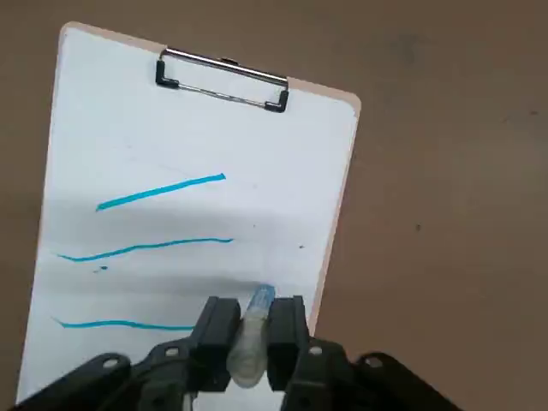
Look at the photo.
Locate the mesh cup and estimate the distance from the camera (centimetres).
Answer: I can't spot any mesh cup.
At which pixel can you see a white paper, and how far away, in centimetres?
Answer: column 171, row 223, 25.0cm
